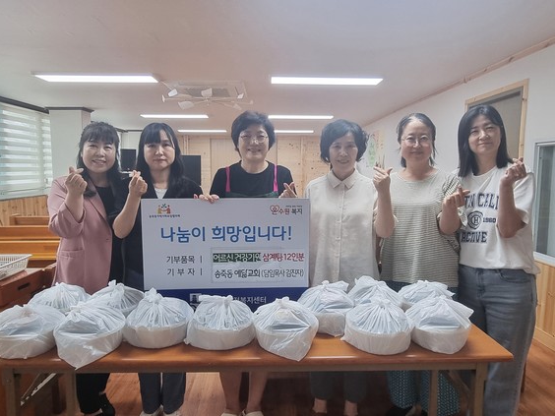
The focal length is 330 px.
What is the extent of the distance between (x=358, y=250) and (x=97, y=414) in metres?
1.63

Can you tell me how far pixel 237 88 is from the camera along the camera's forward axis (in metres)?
4.20

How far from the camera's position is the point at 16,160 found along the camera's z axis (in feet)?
18.2

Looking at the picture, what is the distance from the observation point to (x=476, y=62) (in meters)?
3.31

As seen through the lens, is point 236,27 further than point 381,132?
No

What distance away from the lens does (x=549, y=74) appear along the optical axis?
2.78 m

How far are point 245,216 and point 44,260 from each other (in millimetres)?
2054

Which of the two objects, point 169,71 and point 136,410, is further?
point 169,71

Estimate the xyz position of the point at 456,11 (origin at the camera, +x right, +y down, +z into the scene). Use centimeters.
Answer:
(118, -130, 222)

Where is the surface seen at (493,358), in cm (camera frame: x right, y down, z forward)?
(71, 50, 110)

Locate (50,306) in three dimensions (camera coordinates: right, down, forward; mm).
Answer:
(-851, 369, 1248)

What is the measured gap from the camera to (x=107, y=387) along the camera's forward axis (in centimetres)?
219

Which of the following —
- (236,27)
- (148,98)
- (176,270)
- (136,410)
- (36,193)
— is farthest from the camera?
(36,193)

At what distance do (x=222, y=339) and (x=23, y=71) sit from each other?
4151 millimetres

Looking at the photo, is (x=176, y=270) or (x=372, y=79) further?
(x=372, y=79)

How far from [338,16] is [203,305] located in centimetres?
208

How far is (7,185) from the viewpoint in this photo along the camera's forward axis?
5.32 meters

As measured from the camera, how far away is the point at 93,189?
5.46 ft

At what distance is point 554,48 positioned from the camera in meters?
2.73

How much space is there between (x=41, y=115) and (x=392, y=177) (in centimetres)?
688

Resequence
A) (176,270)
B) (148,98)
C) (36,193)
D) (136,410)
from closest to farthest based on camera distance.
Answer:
(176,270) < (136,410) < (148,98) < (36,193)

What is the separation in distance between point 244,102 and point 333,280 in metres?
4.15

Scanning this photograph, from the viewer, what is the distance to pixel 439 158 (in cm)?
464
